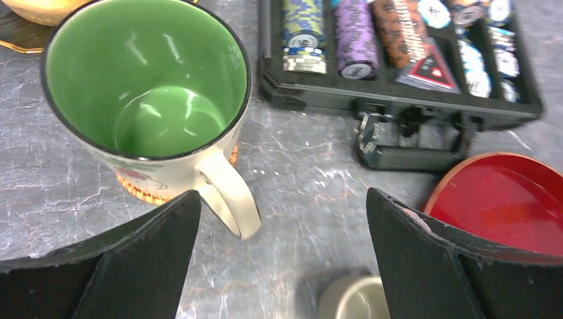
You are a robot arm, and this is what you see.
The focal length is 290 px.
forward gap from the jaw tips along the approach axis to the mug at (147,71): 94 millimetres
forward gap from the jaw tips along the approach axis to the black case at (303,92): 128 millimetres
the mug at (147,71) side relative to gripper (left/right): left
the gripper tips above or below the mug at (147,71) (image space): below
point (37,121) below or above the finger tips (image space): above
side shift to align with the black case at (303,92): right 18 millimetres
